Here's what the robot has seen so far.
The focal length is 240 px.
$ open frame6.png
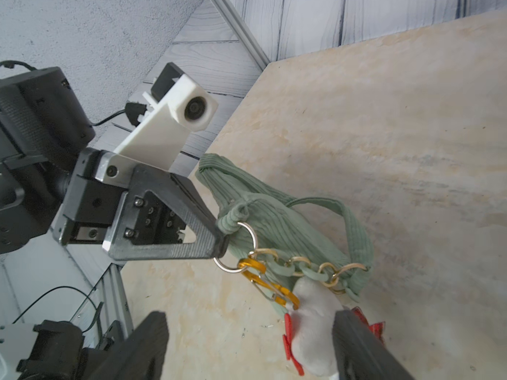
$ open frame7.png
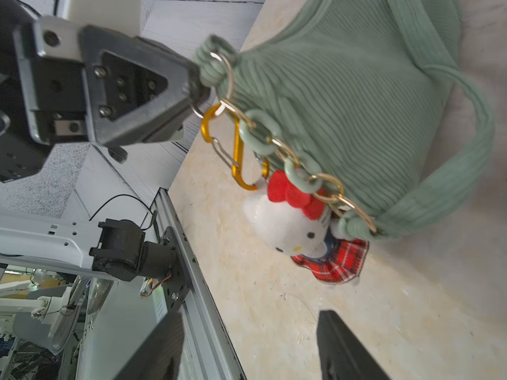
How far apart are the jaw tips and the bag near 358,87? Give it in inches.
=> 5.0 in
